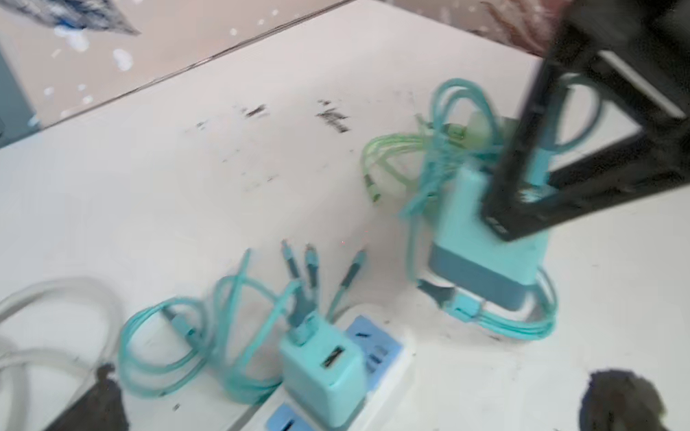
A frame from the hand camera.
> In this image, which is closer: point (687, 255) or point (45, 395)?
point (45, 395)
> Which is closer to the camera if you compare point (359, 430) and point (149, 175)?
point (359, 430)
> In terms of depth, which comes first from the camera: point (461, 271) or point (649, 338)?
point (461, 271)
> How far is point (533, 236) from point (45, 395)? No need to be exact. Say it as you would aloud.
thirty centimetres
> Looking at this photo, what's the depth of point (533, 236)? No need to be exact. Say it as you would aloud.
eighteen centimetres
> Between point (461, 271) and point (359, 430), what's the distance? No need to be exact. Say it as you would aloud.
eleven centimetres
